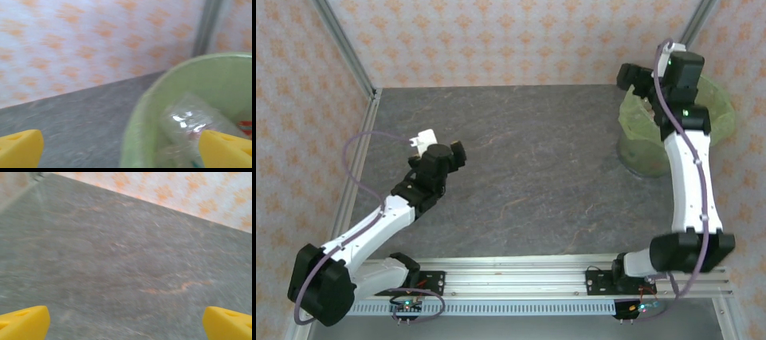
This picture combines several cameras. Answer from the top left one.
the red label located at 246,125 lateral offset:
right 0.236 meters
